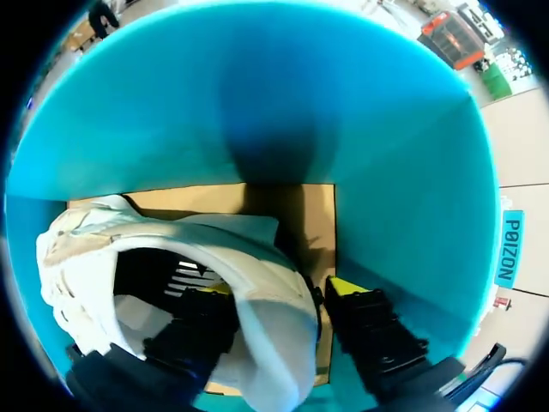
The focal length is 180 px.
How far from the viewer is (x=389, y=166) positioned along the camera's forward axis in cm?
8.3

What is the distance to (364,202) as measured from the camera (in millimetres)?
113

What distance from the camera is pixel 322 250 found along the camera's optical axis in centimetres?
15.7

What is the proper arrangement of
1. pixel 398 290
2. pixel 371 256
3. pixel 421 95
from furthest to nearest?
1. pixel 371 256
2. pixel 398 290
3. pixel 421 95

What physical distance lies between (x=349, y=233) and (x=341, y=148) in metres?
0.074

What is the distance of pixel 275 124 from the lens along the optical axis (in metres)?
0.061

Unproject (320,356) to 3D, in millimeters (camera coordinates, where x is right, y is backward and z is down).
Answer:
(40, -161, 173)

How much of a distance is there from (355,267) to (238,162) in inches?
4.33

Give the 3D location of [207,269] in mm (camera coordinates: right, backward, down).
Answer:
(-49, -100, 36)

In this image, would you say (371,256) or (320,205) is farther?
(320,205)

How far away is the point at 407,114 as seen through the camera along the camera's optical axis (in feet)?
0.159

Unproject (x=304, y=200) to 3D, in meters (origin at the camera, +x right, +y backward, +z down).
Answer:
(0.016, -0.154, -0.009)

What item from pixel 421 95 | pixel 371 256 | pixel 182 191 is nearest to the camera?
pixel 421 95

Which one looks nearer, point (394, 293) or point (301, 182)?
point (394, 293)

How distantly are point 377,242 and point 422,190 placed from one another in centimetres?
4.7

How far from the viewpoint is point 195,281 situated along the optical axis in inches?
3.93

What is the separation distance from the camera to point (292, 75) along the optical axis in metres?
0.037

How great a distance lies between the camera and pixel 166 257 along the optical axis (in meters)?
0.096

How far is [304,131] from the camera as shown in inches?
2.67

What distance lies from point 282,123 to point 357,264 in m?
0.111

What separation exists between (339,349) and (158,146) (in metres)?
0.226

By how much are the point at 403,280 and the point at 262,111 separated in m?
0.100

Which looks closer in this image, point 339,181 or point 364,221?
point 364,221
